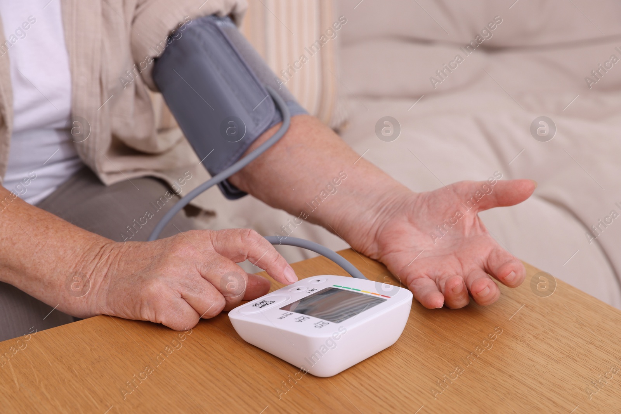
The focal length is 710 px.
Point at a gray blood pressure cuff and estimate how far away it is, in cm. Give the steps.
Location: (219, 92)
Edge pixels: (195, 20), (245, 194)
Span in pixels = sqrt((245 - 195)^2 + (194 - 20)^2) = 181 px
Physical span ≈ 17.9 cm
Depth = focal length * physical span / span in pixels = 710 * 17.9 / 181 = 70.2 cm
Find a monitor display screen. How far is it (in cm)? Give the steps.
Location: (334, 305)
Edge pixels: (281, 308), (385, 300)
Span in pixels = sqrt((385 - 281)^2 + (308 - 300)^2) = 104 px
Physical span ≈ 7.2 cm
Depth = focal length * physical span / span in pixels = 710 * 7.2 / 104 = 49.2 cm
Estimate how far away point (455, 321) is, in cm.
52.9
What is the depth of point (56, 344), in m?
0.496
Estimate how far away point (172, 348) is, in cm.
49.4
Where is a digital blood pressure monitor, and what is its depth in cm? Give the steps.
Location: (325, 322)
Edge pixels: (235, 328), (408, 314)
Span in pixels = sqrt((408 - 235)^2 + (328 - 314)^2) = 174 px
Physical span ≈ 11.7 cm
Depth = focal length * physical span / span in pixels = 710 * 11.7 / 174 = 47.7 cm
